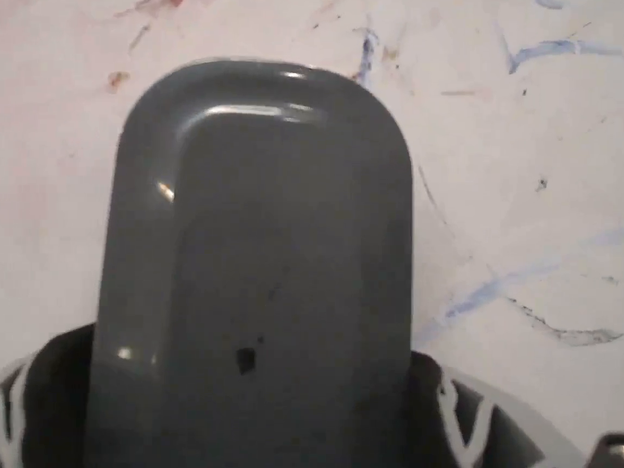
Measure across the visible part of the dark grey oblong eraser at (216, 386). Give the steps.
Real size ~ 5.7 cm
Edges: (91, 380), (402, 397)
Size in pixels = sqrt((402 - 91)**2 + (397 - 380)**2) = 311 px
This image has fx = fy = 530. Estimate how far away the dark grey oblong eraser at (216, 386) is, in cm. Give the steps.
Depth = focal length * real size / size in pixels = 530 * 5.7 / 311 = 9.7 cm
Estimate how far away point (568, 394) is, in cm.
12.5
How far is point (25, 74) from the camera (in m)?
0.117
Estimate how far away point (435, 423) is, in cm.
8.5
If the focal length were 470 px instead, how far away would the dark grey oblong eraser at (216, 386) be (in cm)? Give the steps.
Depth = focal length * real size / size in pixels = 470 * 5.7 / 311 = 8.6 cm
